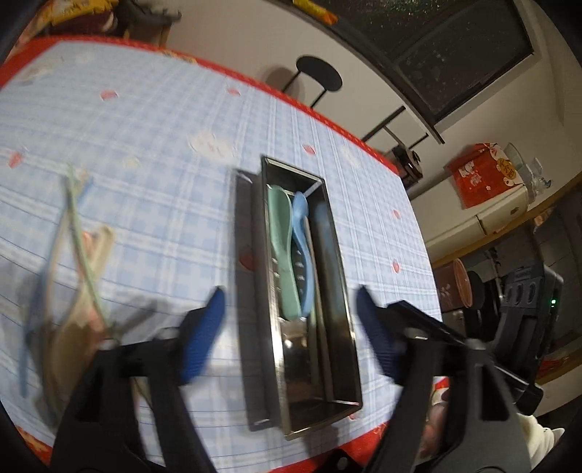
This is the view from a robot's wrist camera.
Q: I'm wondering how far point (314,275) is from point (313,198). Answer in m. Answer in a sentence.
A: The vector from point (313,198) to point (314,275) has a length of 0.106 meters.
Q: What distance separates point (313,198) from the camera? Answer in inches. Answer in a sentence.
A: In camera coordinates, point (313,198) has a depth of 11.7 inches.
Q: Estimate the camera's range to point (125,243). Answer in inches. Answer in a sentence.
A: Point (125,243) sits 6.2 inches from the camera.
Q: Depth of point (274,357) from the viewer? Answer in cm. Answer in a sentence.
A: Seen from the camera, point (274,357) lies at a depth of 15.5 centimeters.
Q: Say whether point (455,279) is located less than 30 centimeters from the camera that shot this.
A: No.
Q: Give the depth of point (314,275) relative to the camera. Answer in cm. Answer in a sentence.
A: The camera is separated from point (314,275) by 25.0 centimeters.
